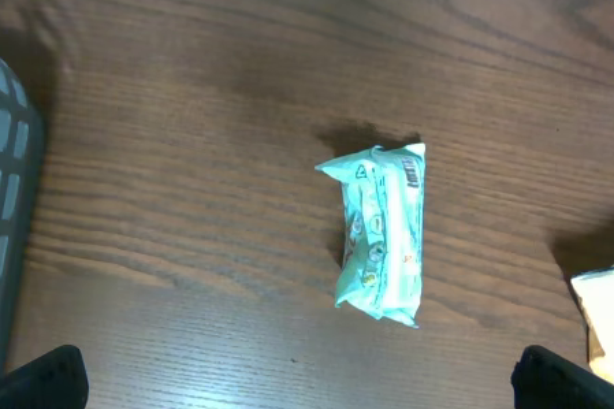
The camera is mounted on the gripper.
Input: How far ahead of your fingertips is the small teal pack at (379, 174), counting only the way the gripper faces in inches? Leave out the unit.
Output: 7.6
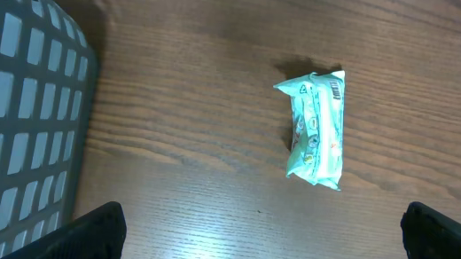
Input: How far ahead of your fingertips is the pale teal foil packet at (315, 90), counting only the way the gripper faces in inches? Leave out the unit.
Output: 7.7
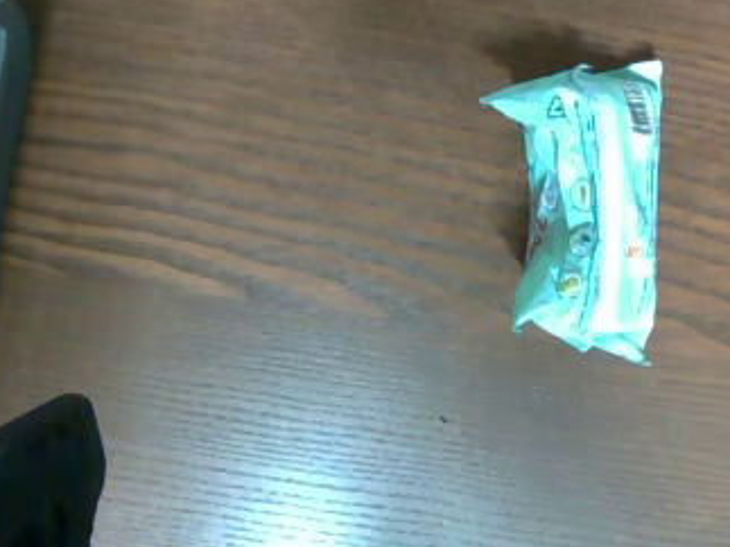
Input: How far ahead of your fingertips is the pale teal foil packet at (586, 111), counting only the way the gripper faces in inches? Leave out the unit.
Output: 7.7
